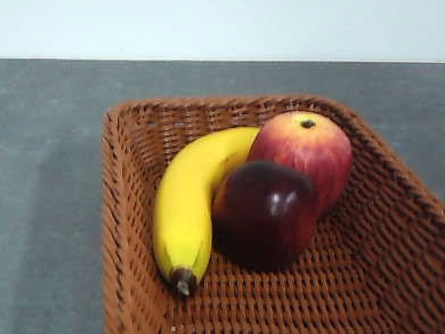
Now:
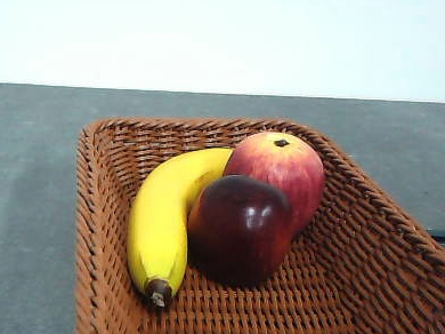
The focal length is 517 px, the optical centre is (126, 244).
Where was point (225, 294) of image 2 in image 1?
[250, 279]
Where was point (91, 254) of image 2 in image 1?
[117, 247]
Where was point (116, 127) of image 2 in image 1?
[141, 109]
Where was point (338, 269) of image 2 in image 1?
[364, 251]
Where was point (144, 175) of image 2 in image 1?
[169, 156]
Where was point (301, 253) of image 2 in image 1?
[328, 234]
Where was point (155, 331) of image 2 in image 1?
[181, 317]
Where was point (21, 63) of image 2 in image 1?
[44, 38]
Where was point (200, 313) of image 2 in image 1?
[225, 299]
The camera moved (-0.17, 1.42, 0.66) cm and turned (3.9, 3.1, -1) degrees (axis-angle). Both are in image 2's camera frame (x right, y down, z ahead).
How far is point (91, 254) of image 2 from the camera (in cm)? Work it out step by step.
Same point in image 1: (117, 247)
Lens distortion: small
With the camera's turn undone = (117, 247) rotated by (-3.9, -3.1, 1) degrees = (89, 282)
Disparity in y = 282 - 254 = 28 px
Pixels from centre = 282 - 244 = 38 px
Depth = (focal length * move down - pixels from centre * move ahead) / disparity = (517 * 1.42 - 38 * 0.66) / 28 = (734.14 - 25.08) / 28 = 709.06 / 28 = 25.3 cm
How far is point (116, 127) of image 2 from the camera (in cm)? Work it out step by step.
Same point in image 1: (141, 109)
Lens distortion: small
With the camera's turn undone = (141, 109) rotated by (-3.9, -3.1, 1) degrees = (115, 146)
Disparity in y = 146 - 127 = 19 px
Pixels from centre = 146 - 244 = -98 px
Depth = (focal length * move down - pixels from centre * move ahead) / disparity = (517 * 1.42 - (-98) * 0.66) / 19 = (734.14 - (-64.68)) / 19 = 798.82 / 19 = 42.0 cm
